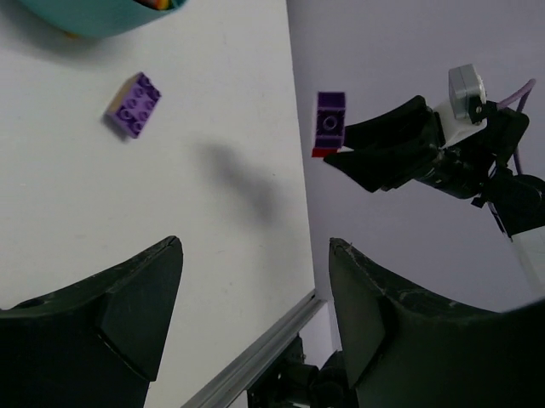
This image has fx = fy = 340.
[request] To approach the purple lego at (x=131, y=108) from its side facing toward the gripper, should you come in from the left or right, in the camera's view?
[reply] right
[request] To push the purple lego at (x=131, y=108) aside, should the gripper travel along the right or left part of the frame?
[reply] left
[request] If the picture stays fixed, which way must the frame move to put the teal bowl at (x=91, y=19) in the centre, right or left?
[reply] left
